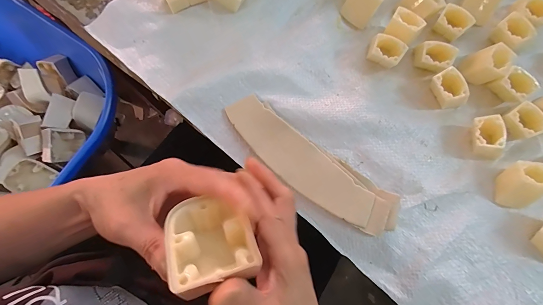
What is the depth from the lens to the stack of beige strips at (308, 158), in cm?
29.8
